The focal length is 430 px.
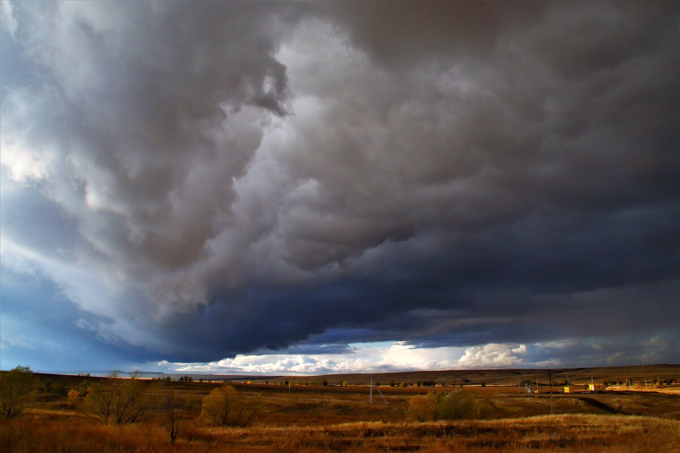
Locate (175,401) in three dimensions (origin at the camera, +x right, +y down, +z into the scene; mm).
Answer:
(-12979, 13784, 34031)

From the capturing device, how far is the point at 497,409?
7106 centimetres

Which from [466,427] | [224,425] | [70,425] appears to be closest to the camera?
[70,425]

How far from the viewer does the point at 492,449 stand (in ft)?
81.6

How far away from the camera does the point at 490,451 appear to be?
77.8 ft

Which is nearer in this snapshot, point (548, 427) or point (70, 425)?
point (70, 425)

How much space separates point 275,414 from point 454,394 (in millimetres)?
28874

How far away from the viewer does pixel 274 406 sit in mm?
75188

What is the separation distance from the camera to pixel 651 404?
78062 mm

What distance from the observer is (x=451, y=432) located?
38125 millimetres

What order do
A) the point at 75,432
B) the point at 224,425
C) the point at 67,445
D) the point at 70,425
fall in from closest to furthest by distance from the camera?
the point at 67,445 → the point at 75,432 → the point at 70,425 → the point at 224,425

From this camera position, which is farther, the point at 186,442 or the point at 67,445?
the point at 186,442

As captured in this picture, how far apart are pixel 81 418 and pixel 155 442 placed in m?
38.2

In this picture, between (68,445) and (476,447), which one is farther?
(476,447)

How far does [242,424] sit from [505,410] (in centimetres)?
4537

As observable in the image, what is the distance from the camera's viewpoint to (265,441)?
3006 cm

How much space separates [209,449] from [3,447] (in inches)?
307

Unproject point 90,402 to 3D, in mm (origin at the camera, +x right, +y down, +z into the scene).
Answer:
(-26115, 18408, 45156)

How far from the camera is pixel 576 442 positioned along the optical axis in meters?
30.6

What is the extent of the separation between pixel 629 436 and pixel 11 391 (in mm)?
57766

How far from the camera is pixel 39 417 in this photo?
46.1 m

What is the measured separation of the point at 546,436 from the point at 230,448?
2601 cm

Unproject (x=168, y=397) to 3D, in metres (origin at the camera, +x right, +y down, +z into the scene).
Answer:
(-12.91, 12.87, 32.41)
